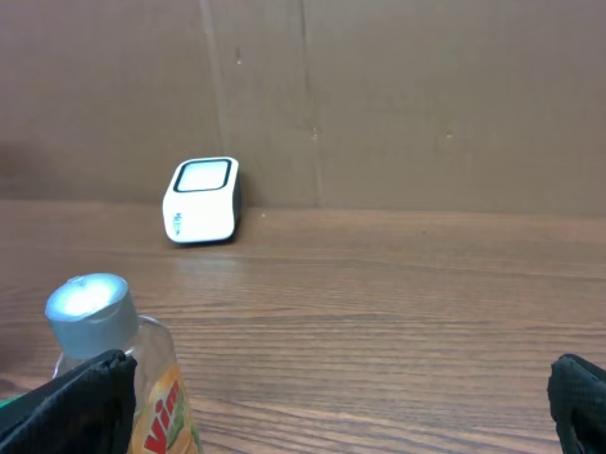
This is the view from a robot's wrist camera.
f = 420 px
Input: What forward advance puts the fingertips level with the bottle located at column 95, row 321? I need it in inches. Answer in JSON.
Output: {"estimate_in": 2.5}
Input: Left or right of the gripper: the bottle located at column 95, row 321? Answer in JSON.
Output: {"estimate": "left"}
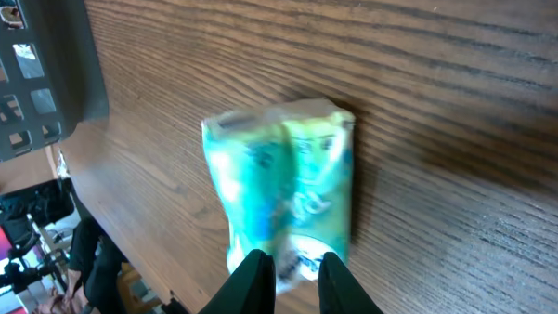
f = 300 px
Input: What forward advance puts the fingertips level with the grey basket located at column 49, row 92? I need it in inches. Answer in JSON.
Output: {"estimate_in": 7.1}
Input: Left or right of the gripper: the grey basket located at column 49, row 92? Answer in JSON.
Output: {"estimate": "left"}
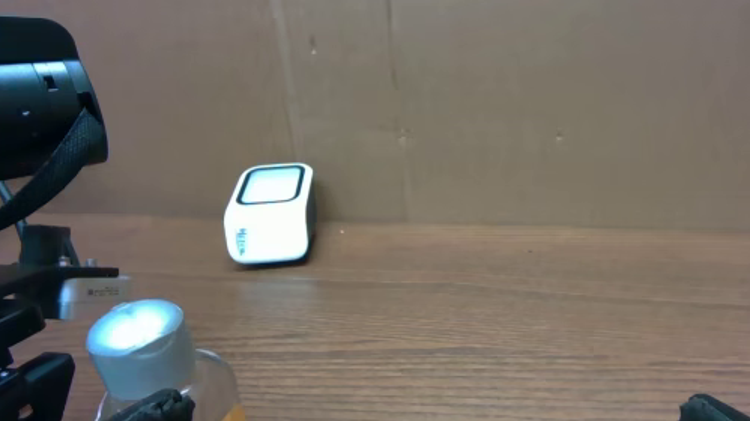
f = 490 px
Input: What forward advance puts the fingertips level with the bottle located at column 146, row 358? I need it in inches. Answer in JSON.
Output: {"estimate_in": 2.5}
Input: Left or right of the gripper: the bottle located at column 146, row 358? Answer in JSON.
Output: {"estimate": "left"}
